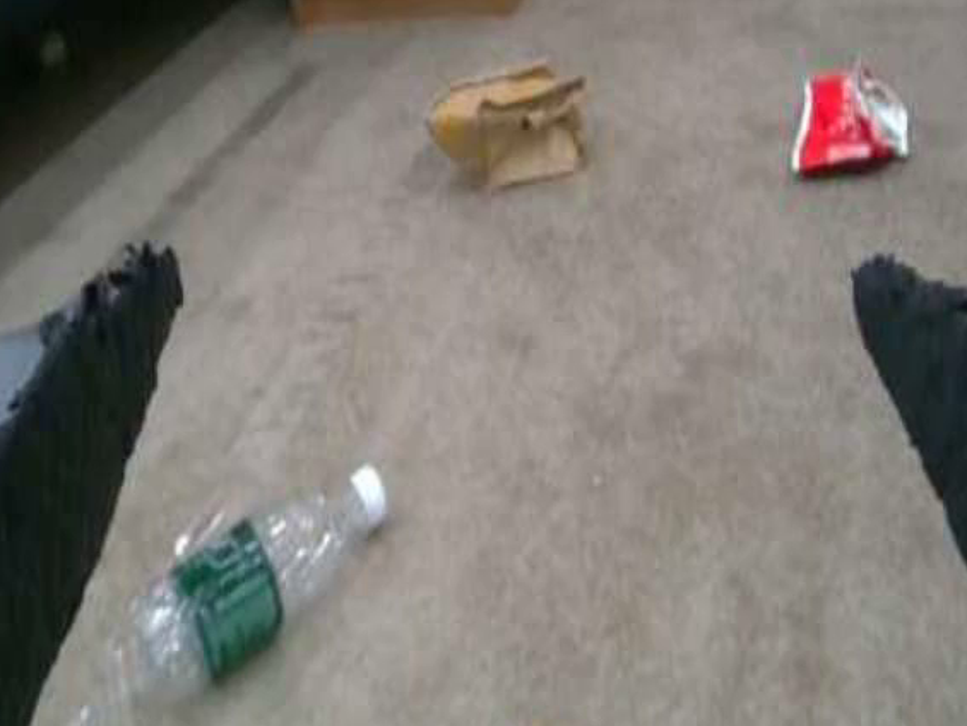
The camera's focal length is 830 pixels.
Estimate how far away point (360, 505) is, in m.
0.60
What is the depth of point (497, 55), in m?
1.22
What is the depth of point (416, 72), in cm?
122.9
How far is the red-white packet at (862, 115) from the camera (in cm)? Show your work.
Physical span ≈ 10.6 cm
Edges: (800, 123), (905, 110)
Apparent span = √((905 - 800)² + (123 - 110)²) = 106 px
Distance from the camera = focal length × physical span / apparent span = 830 × 10.6 / 106 = 83.0 cm
